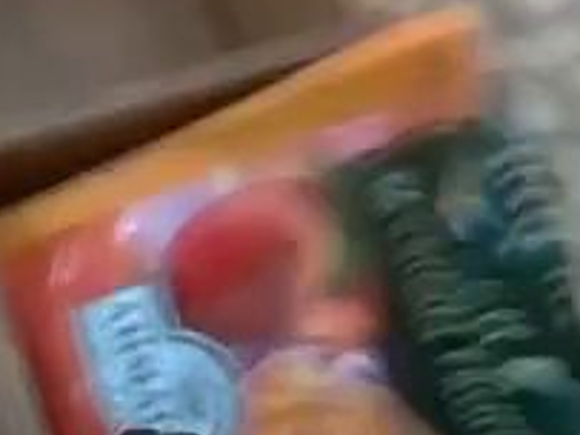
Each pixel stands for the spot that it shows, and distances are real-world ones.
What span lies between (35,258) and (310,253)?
3.6 cm

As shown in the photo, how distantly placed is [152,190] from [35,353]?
0.03 metres

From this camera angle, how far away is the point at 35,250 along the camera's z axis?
0.400 ft

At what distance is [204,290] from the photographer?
0.400 feet

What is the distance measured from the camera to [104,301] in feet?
0.40

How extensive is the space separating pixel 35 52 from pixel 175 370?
3.17 inches

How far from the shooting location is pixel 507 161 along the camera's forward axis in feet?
0.41

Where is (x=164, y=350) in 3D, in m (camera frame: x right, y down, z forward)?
(-0.016, 0.017, 0.120)

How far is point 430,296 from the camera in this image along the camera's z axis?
0.12 m

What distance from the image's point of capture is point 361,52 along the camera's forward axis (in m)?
0.13

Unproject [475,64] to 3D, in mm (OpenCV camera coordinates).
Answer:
(23, -19, 131)

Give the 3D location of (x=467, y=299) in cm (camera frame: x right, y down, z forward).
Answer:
(2.1, 1.0, 12.2)

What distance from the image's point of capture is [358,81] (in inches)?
5.07

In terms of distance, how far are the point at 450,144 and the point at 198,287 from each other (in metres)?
0.04

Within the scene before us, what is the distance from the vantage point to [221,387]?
0.12m

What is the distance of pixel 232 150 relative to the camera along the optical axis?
0.417 feet
